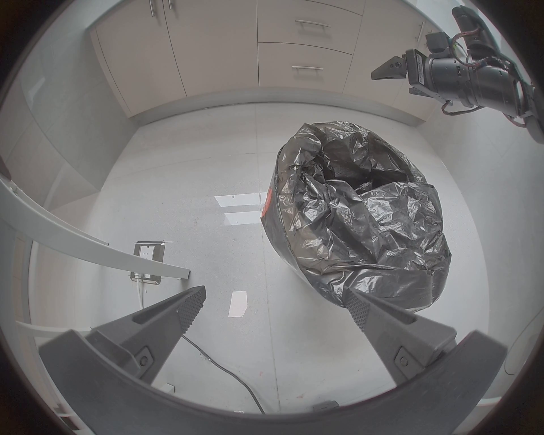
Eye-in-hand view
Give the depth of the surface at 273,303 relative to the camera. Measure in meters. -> 0.306 meters
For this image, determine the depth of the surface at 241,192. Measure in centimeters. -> 43.3 centimeters
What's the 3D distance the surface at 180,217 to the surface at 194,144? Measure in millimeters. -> 352 millimeters
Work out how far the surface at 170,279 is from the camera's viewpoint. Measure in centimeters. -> 31.6 centimeters
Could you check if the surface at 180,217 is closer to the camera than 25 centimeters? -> No
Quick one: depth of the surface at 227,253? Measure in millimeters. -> 355 millimeters
